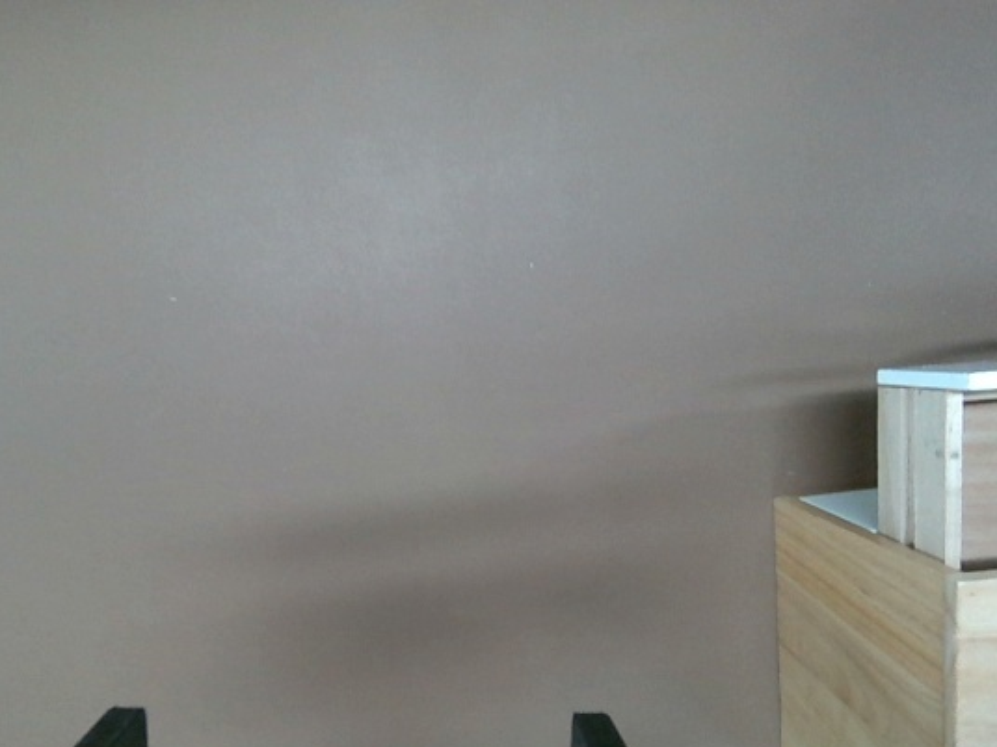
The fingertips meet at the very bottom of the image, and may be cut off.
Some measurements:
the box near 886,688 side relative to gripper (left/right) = Right
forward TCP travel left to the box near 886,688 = 28 centimetres
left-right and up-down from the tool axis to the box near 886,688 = Right by 31 centimetres and down by 11 centimetres
